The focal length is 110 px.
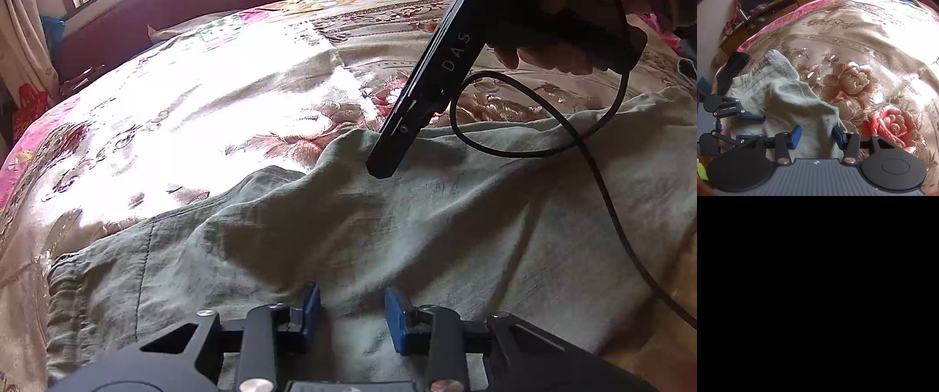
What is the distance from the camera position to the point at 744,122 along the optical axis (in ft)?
0.645

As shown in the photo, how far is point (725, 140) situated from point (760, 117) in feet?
0.273

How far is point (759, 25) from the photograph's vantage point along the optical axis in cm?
89.2

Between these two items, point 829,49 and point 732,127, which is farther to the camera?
point 829,49

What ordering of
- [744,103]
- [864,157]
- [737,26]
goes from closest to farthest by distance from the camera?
[864,157], [744,103], [737,26]

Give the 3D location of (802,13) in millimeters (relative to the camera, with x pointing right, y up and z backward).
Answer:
(-90, 592, -590)

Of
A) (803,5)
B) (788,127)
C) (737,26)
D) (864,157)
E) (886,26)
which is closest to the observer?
(864,157)

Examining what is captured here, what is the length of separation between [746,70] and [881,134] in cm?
46.4

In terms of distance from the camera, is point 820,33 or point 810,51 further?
point 820,33

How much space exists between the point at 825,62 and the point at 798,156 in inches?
7.87

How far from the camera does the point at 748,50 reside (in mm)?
538

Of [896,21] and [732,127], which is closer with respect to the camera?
[732,127]

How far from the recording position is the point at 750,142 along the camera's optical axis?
0.220ft

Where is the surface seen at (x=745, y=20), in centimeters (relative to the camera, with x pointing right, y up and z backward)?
(-82.6, 93.1, -84.5)

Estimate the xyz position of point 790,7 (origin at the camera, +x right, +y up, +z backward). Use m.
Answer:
(-0.290, 1.037, -0.886)

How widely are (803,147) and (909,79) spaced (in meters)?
0.225

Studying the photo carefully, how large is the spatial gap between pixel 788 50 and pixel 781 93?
182 mm

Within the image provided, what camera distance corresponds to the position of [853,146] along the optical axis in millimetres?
70

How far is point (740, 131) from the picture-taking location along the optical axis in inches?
7.47

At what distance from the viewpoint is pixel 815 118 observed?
16.5cm

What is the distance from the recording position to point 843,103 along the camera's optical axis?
0.186 meters

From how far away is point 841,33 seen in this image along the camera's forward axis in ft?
0.926

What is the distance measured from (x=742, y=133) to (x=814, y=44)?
11.18 inches
